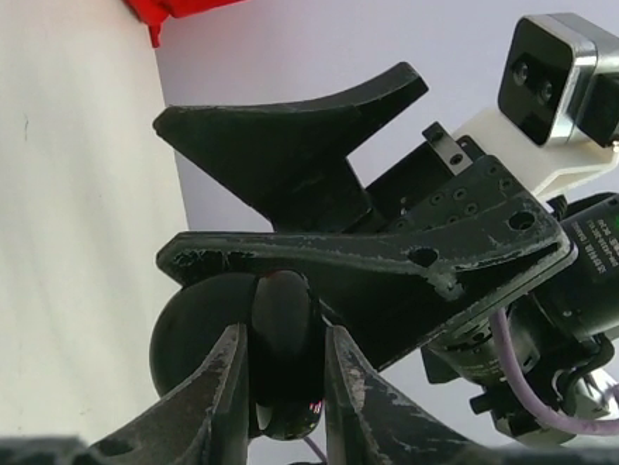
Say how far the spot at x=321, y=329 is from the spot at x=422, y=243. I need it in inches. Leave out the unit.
2.0

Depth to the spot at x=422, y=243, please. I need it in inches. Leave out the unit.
7.0

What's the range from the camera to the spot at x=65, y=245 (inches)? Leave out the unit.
13.7

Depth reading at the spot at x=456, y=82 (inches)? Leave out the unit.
29.2

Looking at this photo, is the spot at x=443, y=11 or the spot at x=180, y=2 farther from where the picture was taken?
spot at x=443, y=11

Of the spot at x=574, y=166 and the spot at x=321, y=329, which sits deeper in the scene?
spot at x=574, y=166

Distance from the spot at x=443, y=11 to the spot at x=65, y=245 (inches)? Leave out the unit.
22.6

